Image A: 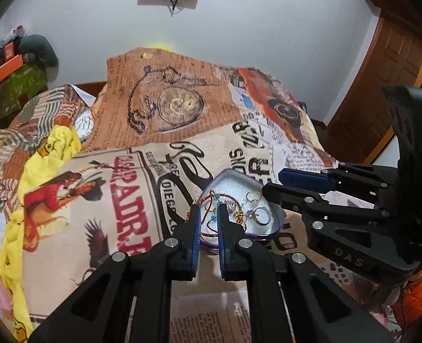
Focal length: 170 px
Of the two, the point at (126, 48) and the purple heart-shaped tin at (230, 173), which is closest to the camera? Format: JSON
{"result": "purple heart-shaped tin at (230, 173)"}

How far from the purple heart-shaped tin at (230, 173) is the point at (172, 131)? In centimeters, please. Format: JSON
{"result_cm": 24.9}

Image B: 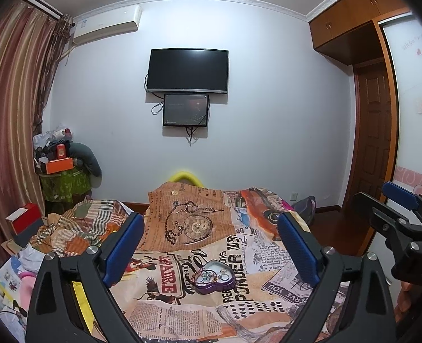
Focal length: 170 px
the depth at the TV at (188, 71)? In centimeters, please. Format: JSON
{"result_cm": 134.2}

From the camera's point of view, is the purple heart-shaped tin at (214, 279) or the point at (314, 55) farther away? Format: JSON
{"result": "point at (314, 55)"}

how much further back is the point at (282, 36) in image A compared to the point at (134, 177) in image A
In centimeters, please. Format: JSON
{"result_cm": 81.7}

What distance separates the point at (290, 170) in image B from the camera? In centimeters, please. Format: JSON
{"result_cm": 173.7}

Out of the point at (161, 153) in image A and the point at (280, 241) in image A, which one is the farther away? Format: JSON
{"result": "point at (161, 153) in image A"}

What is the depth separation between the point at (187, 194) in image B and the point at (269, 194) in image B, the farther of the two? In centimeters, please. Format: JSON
{"result_cm": 13.5}

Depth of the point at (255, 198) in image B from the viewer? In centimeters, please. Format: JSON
{"result_cm": 98.0}

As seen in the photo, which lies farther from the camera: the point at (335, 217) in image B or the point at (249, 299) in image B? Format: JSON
{"result": "point at (335, 217) in image B"}

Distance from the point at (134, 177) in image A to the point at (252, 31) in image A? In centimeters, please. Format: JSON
{"result_cm": 140.8}

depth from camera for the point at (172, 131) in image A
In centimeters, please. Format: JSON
{"result_cm": 41.2}

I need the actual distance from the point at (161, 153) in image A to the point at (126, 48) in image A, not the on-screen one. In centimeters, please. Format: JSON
{"result_cm": 116.3}

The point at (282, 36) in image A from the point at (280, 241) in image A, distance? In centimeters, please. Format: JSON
{"result_cm": 156.0}

